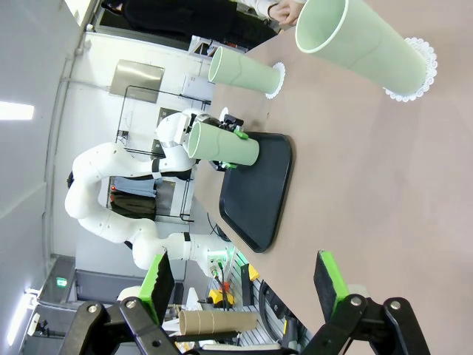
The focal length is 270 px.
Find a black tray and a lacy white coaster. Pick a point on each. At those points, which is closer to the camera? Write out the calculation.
Black tray: at (253, 190), depth ≈ 65.4 cm
Lacy white coaster: at (421, 46), depth ≈ 25.9 cm
Compare the depths: 25.9 < 65.4
Closer to the camera: lacy white coaster
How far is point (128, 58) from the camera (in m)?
3.740
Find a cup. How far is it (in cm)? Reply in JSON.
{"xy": [341, 31], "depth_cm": 19.8}
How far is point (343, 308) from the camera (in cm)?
9.0
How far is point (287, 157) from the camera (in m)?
0.518
